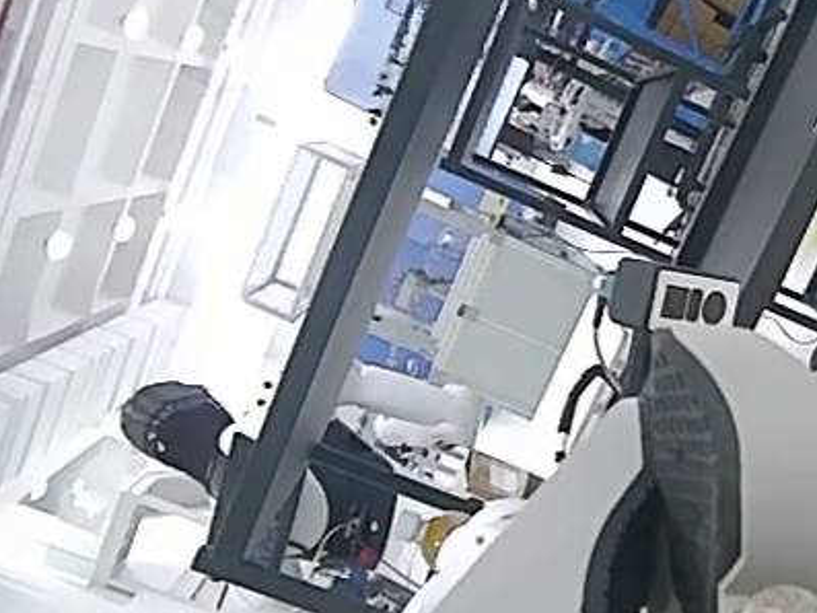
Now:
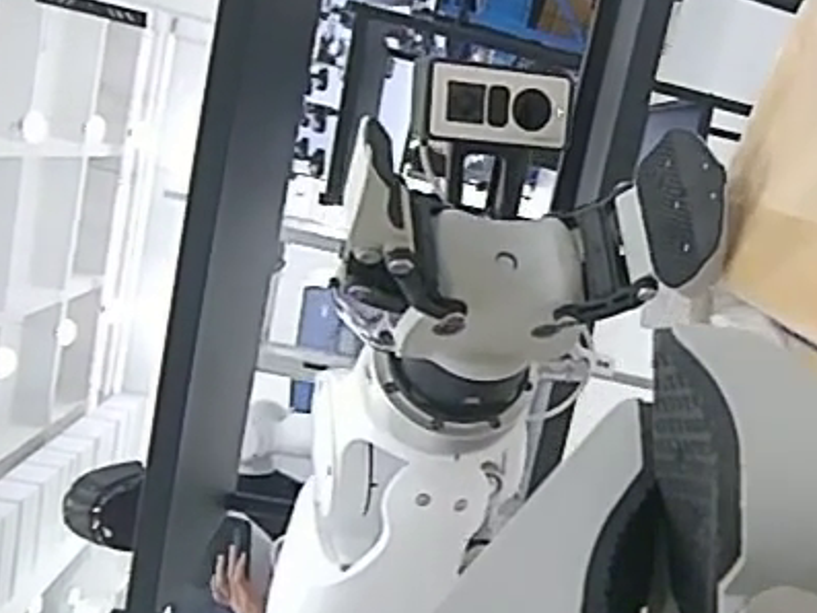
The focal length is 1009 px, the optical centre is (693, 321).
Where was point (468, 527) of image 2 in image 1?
hidden
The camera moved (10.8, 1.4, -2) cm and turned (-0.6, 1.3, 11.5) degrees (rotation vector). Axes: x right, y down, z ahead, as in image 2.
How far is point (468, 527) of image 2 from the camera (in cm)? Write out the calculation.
In image 1: hidden, so can't triangulate
Depth ≈ 47.1 cm
